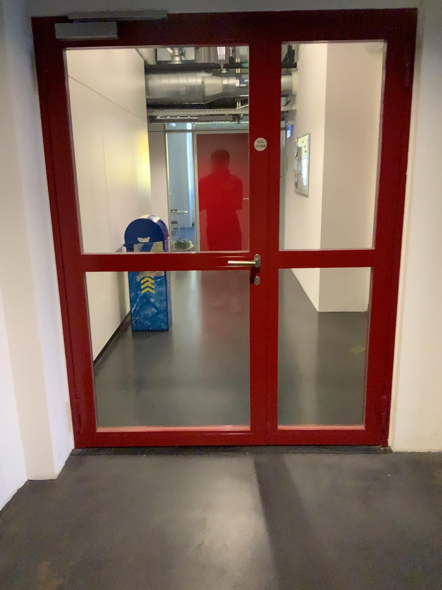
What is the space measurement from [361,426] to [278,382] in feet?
2.98

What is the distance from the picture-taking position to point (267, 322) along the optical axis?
2547mm

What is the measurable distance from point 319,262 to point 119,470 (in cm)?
149

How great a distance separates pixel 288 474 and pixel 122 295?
2.80 m

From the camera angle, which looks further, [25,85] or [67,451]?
[67,451]

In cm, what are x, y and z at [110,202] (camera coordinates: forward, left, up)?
(435, 99, 80)

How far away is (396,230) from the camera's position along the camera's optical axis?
2.41 metres

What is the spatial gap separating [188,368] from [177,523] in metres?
1.76

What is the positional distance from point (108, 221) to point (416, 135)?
2747mm

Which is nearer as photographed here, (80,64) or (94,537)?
(94,537)

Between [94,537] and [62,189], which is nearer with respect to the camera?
[94,537]

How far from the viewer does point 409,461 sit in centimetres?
256

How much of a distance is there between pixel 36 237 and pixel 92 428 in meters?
1.09

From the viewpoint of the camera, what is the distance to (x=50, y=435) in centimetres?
244

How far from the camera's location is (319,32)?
2.19 metres

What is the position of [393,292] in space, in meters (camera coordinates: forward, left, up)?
(2.48, -0.87, 0.00)

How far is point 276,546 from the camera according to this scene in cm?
200

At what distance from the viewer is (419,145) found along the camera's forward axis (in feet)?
7.51

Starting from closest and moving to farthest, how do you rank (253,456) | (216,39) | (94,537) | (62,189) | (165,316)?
(94,537), (216,39), (62,189), (253,456), (165,316)

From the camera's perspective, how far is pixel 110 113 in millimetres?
4289

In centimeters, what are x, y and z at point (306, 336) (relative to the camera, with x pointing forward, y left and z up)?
(438, -75, -39)

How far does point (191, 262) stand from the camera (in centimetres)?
249

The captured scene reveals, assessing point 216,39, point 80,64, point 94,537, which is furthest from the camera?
point 80,64
